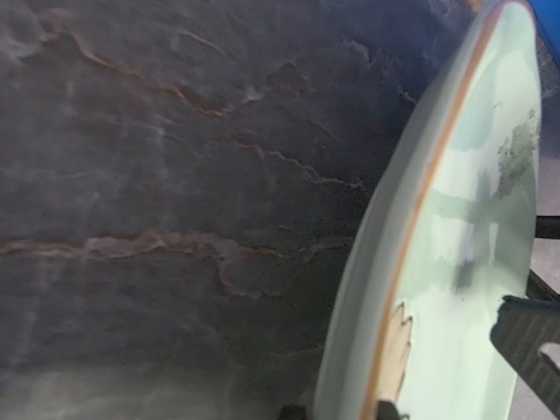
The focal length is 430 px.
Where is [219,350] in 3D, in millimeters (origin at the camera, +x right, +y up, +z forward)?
(-17, -39, 137)

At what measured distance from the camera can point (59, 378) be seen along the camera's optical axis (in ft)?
0.36

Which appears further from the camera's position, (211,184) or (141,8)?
(211,184)

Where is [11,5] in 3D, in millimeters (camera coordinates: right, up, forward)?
(-49, 35, 85)

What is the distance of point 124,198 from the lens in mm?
107

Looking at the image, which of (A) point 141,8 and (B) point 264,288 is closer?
(A) point 141,8

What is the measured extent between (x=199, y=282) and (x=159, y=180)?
3.0cm

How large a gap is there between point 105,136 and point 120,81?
0.039 ft

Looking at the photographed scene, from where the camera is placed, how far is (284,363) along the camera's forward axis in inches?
6.16

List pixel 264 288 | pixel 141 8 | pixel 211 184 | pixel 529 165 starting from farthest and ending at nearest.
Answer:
pixel 529 165 > pixel 264 288 > pixel 211 184 > pixel 141 8

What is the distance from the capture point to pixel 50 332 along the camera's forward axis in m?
0.11

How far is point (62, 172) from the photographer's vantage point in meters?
0.10

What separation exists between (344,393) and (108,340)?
0.07m

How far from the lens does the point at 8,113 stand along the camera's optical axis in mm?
89

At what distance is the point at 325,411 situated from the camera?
7.5 centimetres

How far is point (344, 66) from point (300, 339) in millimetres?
89

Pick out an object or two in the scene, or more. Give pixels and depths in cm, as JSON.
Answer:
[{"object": "green plate", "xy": [461, 378], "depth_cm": 16.3}]

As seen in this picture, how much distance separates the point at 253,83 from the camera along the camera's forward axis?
0.12 metres
